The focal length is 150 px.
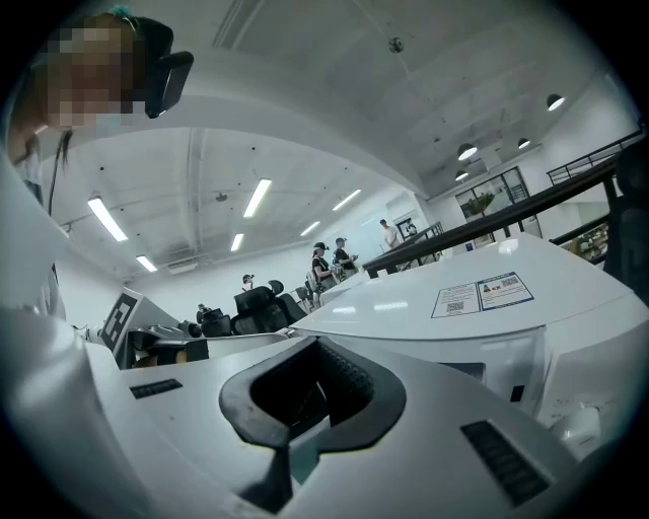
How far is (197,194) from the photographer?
2.391 meters

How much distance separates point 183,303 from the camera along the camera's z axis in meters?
3.901

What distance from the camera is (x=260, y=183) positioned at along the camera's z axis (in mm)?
2371

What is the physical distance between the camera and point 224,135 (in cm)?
170.7

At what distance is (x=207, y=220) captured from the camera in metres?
3.320

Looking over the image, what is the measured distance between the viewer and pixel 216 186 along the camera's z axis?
2.591 meters

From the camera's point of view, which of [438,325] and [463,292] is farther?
[463,292]

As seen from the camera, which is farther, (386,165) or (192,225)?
(192,225)

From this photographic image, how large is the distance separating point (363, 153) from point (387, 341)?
6.474 ft

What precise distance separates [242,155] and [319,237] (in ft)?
11.173

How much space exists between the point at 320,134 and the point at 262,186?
68.33 inches

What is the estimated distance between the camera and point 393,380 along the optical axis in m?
0.054

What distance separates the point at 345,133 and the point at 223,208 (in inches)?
130.14

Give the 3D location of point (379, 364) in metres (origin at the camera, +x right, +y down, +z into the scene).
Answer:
(0.028, 0.052, 0.066)

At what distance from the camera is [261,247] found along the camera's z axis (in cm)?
515.0

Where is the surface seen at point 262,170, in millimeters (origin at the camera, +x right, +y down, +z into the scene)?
(-1285, -1890, 2782)

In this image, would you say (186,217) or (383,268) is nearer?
(383,268)

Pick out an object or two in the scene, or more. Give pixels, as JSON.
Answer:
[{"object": "hall", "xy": [330, 257]}]
